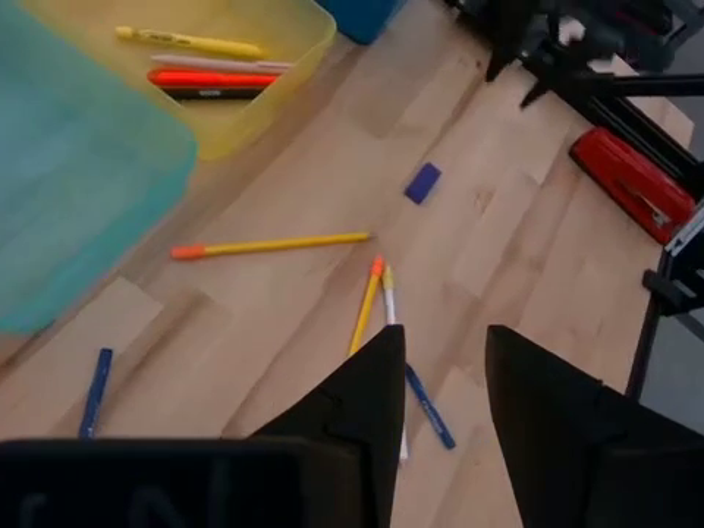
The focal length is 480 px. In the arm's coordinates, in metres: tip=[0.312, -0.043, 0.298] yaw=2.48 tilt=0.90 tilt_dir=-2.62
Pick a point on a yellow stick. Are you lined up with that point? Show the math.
Yellow stick: at (377, 263)
Going straight down, the gripper lands at: (248, 458)
Error right in the picture ≈ 0.092 m
Error up in the picture ≈ 0.175 m
Picture right, in the arm's axes = (cos(yaw), sin(yaw)) = (cos(2.48), sin(2.48)) = (-0.789, 0.614)
Picture up, in the arm's axes = (-sin(yaw), cos(yaw)) = (-0.614, -0.789)
Move = error right × picture right + error up × picture up = 0.092 × (-0.789, 0.614) + 0.175 × (-0.614, -0.789) = (-0.180, -0.082) m
Goal = tip + move = (0.312, -0.043) + (-0.180, -0.082) = (0.132, -0.125) m
Length of the move = √((-0.180)² + (-0.082)²) = 0.198 m
Lined up (within 0.02 m)? 0.198 ≥ 0.02, so no
